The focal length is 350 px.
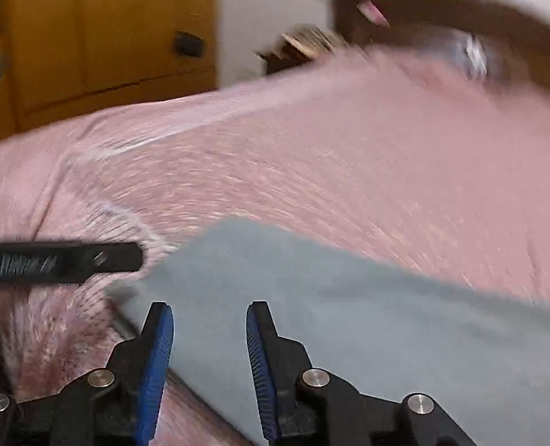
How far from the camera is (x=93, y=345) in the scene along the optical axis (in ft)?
0.57

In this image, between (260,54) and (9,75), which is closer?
(9,75)

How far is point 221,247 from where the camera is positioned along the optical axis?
0.873 feet

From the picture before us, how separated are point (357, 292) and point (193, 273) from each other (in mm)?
112

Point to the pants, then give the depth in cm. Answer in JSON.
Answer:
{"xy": [410, 341], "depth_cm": 18.9}

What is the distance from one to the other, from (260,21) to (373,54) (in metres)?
1.16

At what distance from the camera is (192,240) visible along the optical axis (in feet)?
0.90

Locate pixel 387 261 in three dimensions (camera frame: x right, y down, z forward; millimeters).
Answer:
(89, 30, 267)

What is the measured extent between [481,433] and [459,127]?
70.5cm

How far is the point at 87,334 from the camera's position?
0.583ft

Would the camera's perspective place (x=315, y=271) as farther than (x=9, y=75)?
No

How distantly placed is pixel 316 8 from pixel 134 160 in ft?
7.50

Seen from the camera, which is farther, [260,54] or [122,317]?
[260,54]

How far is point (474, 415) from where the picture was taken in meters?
0.14

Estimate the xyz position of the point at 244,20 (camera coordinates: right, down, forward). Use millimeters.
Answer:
(-184, -1588, 2425)

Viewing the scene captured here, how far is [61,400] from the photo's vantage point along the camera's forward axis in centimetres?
6.0

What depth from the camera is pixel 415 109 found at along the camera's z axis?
2.576ft

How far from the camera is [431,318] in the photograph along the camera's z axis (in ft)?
0.67
